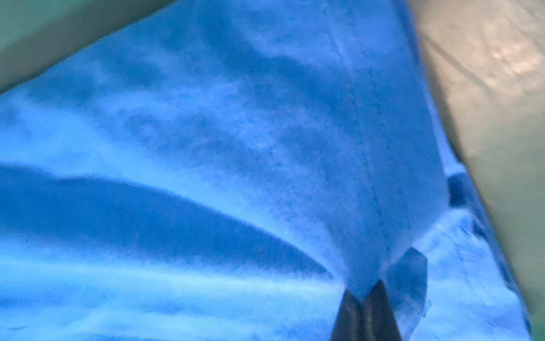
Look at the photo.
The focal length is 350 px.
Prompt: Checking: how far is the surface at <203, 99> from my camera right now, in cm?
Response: around 13.3 centimetres

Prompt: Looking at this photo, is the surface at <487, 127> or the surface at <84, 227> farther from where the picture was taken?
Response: the surface at <84, 227>

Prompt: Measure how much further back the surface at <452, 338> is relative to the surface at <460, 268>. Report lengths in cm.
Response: around 4.0 centimetres

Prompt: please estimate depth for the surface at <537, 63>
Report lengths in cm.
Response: around 10.0 centimetres

